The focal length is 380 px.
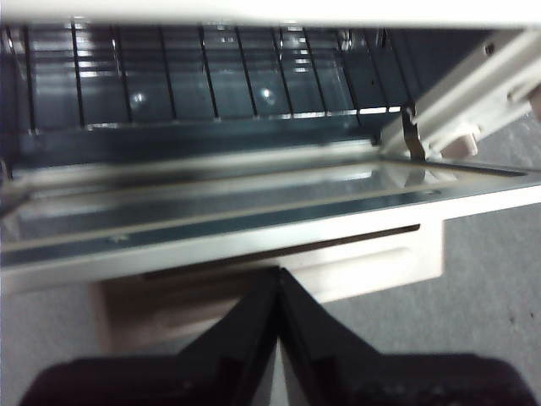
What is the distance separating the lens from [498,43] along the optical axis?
172 millimetres

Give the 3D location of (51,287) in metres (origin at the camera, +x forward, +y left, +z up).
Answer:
(0.105, 0.061, -0.023)

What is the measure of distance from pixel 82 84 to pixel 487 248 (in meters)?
0.355

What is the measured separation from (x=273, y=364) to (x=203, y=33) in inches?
8.18

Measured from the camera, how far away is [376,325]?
1.015 ft

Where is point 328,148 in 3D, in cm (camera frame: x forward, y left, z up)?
(28.5, -3.8, 4.1)

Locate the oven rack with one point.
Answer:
(211, 85)

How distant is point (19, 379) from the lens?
0.788ft

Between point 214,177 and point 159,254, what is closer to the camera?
point 159,254

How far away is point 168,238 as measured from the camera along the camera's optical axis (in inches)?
4.47

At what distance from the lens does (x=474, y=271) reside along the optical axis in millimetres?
346

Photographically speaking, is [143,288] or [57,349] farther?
[57,349]

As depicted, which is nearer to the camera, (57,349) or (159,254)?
(159,254)

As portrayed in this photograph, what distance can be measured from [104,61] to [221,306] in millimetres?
170

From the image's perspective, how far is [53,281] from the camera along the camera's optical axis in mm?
104

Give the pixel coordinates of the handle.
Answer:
(355,266)

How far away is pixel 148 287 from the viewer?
170 mm

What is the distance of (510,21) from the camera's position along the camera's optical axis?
0.463ft

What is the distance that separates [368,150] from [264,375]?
0.736ft
